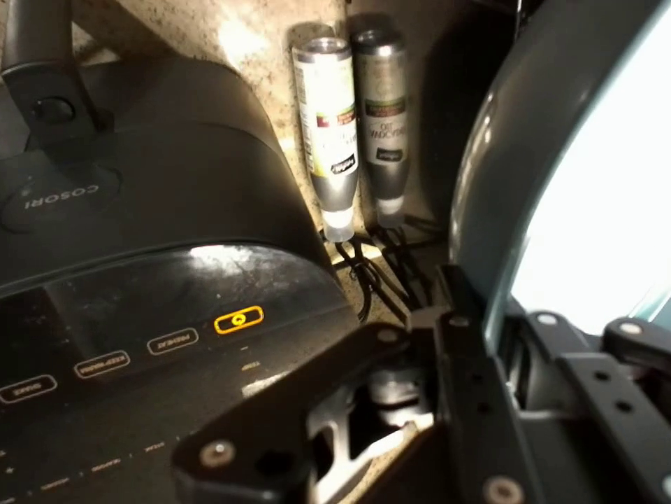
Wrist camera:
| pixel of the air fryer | (138,195) |
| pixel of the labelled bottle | (330,118) |
